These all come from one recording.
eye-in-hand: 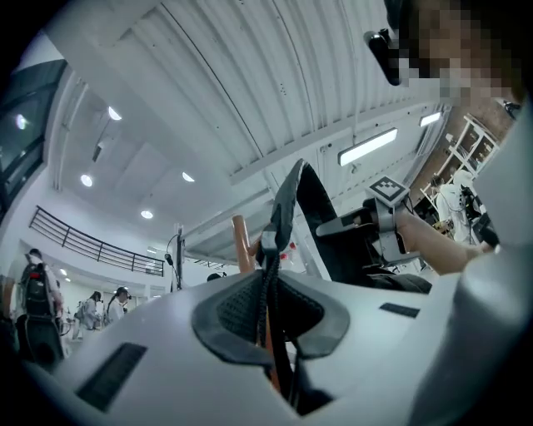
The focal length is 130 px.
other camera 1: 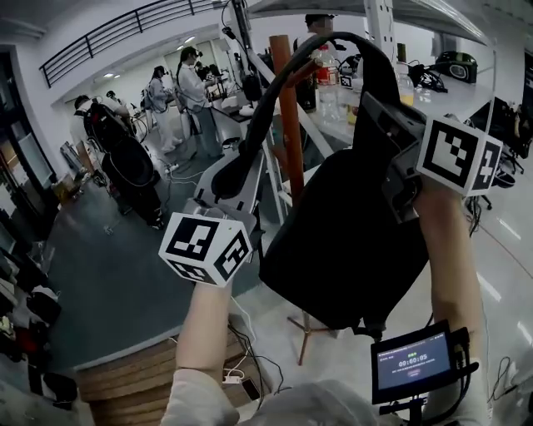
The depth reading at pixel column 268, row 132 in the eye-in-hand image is 3.9 feet.
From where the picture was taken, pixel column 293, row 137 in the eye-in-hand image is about 4.2 feet away.
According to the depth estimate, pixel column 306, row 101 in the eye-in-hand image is 3.2 feet from the camera.
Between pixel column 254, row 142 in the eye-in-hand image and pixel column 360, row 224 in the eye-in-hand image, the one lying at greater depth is pixel column 254, row 142 in the eye-in-hand image.
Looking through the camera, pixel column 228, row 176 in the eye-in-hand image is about 4.6 feet away.
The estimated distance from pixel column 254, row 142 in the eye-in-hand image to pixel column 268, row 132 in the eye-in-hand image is 0.6 feet.
